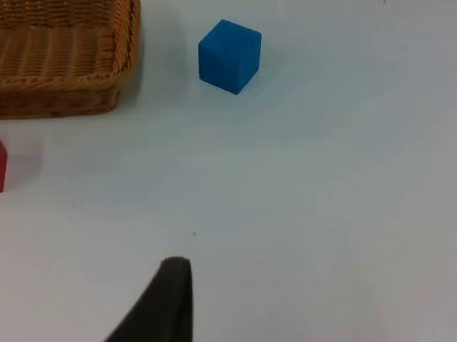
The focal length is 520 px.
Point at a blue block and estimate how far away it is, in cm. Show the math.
Location: (229, 50)
Edge pixels: (218, 85), (240, 25)
Apparent size = √((240 − 218)² + (85 − 25)²) = 64 px
Real size ≈ 6.7 cm
Distance = focal length × real size ÷ apparent size = 520 × 6.7 ÷ 64 = 54.4 cm
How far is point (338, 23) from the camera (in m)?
0.63
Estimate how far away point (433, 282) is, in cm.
41.4
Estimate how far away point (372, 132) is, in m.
0.52
